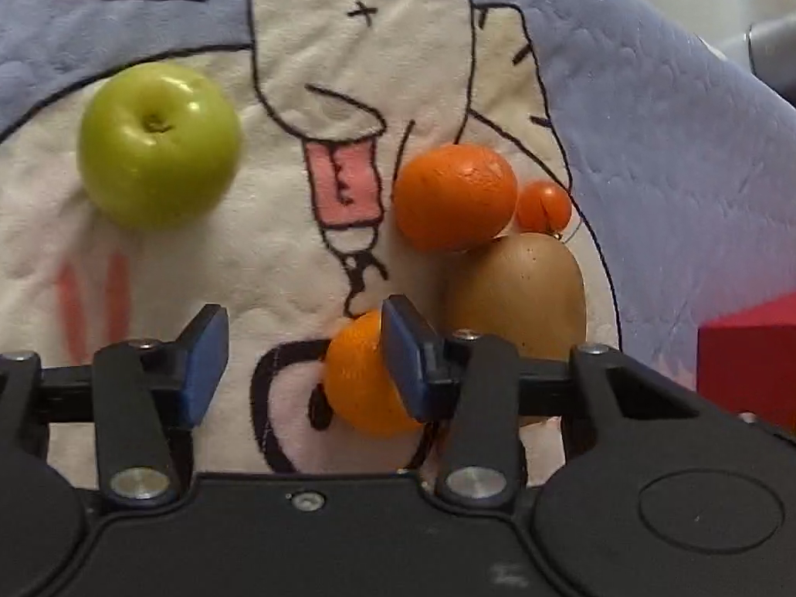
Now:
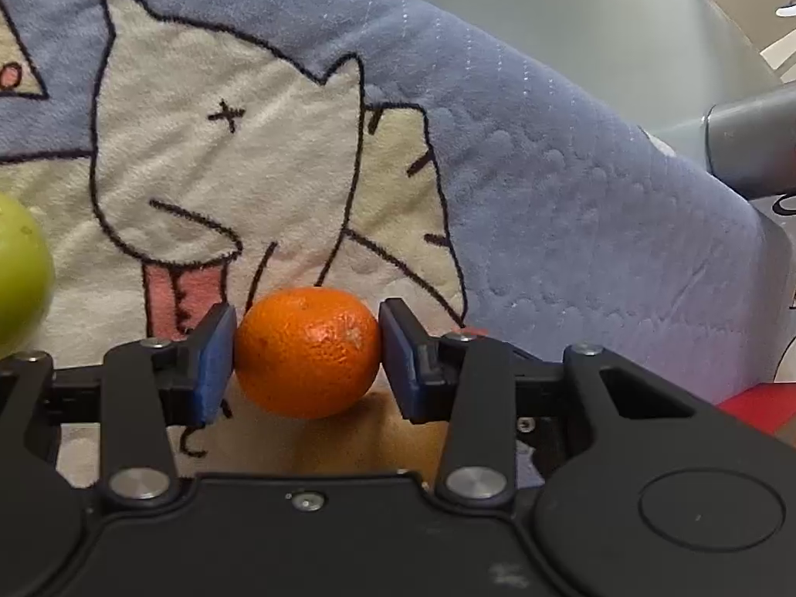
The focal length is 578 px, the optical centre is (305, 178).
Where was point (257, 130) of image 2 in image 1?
[389, 25]
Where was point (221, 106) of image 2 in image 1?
[358, 5]
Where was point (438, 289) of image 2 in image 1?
[547, 163]
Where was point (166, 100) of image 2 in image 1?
[310, 0]
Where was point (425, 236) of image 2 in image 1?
[530, 118]
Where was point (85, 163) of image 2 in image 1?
[246, 54]
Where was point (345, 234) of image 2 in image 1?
[469, 113]
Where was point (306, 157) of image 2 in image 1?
[431, 47]
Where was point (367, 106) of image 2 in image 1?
[475, 5]
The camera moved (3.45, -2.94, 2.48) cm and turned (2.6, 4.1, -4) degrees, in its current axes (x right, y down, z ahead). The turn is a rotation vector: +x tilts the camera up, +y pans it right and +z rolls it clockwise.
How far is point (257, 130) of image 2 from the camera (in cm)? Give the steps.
In image 1: (389, 25)
Lens distortion: small
Without the rotation = (389, 25) rotated by (-2.6, -4.1, 4) degrees = (356, 59)
Shift in x = 356 − 257 = 99 px
Pixels from centre = 356 − 305 = 51 px
Depth = (focal length × move right − pixels from centre × move ahead) / shift = (578 × 3.45 − 51 × 2.48) / 99 = (1994.1 − 126.48) / 99 = 1867.62 / 99 = 18.9 cm
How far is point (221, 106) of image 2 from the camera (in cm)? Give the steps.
In image 1: (358, 5)
Lens distortion: small
Without the rotation = (358, 5) rotated by (-2.6, -4.1, 4) degrees = (327, 37)
Shift in x = 327 − 221 = 106 px
Pixels from centre = 327 − 305 = 22 px
Depth = (focal length × move right − pixels from centre × move ahead) / shift = (578 × 3.45 − 22 × 2.48) / 106 = (1994.1 − 54.56) / 106 = 1939.54 / 106 = 18.3 cm
